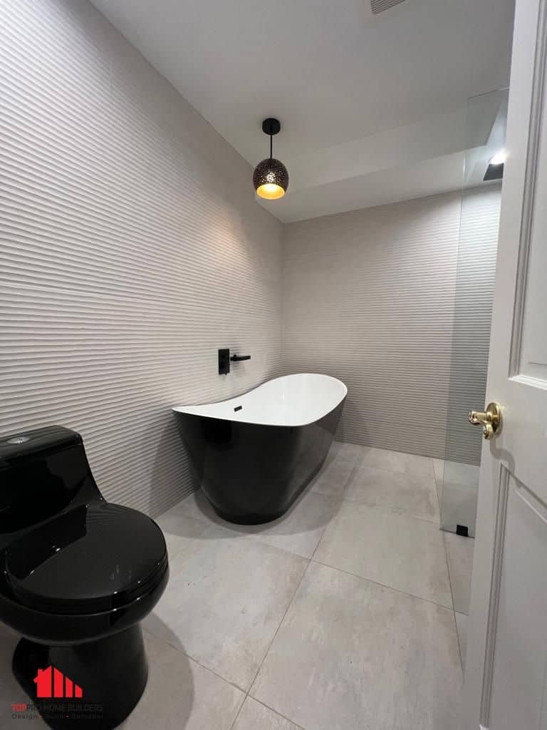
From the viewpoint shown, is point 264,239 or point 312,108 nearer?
point 312,108

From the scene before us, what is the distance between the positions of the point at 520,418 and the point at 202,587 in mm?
1382

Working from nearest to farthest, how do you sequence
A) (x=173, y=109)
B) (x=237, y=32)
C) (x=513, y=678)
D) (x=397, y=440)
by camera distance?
(x=513, y=678) → (x=237, y=32) → (x=173, y=109) → (x=397, y=440)

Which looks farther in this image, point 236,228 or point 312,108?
point 236,228

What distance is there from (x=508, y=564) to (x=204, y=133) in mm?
2596

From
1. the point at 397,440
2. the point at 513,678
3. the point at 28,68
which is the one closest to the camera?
the point at 513,678

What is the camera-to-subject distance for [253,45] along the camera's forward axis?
1420mm

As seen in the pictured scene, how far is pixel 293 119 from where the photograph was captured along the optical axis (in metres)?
1.87

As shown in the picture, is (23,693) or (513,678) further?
(23,693)

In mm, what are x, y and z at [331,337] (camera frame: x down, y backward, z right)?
(-301, -2957, 637)

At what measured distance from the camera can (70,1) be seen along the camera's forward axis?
3.79 ft

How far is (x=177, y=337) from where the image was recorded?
1760 mm

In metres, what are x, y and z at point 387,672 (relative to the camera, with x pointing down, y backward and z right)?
(1.04, -0.91, 0.39)

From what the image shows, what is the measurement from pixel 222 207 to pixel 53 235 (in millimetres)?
1290

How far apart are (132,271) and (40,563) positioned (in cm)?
127

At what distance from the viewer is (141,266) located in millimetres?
1500

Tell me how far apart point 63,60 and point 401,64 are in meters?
1.69

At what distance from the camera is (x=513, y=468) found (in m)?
0.56

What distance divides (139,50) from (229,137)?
723mm

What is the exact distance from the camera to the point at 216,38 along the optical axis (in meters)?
1.38

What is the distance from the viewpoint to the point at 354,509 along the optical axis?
178cm

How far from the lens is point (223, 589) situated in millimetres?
1195

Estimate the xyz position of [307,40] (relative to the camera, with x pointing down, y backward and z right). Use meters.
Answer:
(-1.69, -1.40, 0.18)
